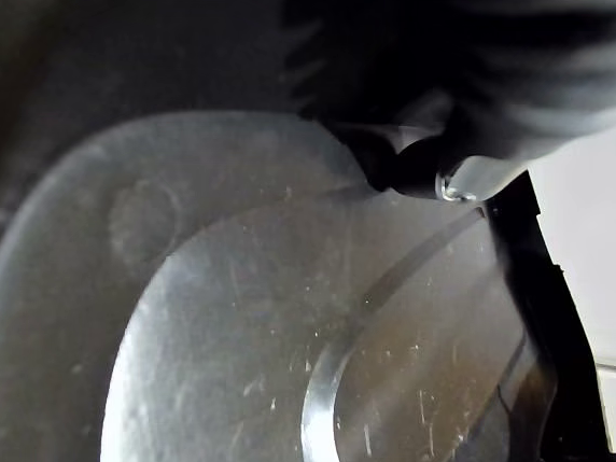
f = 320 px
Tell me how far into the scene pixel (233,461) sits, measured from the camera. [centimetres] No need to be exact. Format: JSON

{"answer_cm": 8}

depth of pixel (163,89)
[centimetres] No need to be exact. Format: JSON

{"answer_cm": 8}

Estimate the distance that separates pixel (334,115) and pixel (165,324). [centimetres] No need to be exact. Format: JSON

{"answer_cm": 8}

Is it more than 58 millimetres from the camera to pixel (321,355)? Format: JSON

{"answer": true}

